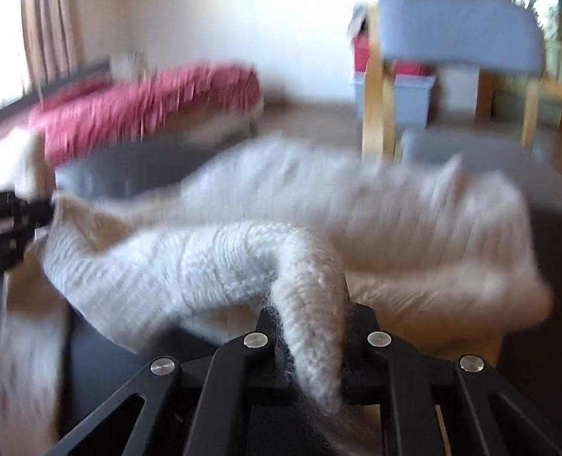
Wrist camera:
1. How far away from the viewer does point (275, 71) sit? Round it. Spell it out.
Two hundred fifty-three centimetres.
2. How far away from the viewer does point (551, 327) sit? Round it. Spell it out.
Fourteen centimetres.
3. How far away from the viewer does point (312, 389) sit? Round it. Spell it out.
Eight centimetres.
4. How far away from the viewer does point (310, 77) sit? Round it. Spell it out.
Two hundred forty-four centimetres.
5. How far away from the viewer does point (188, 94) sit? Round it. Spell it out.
One hundred forty-five centimetres.
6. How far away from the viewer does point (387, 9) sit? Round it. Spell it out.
Sixty-one centimetres.
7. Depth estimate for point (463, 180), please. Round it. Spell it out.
Twenty-eight centimetres.
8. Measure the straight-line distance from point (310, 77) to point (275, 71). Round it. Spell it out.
Thirty-five centimetres.
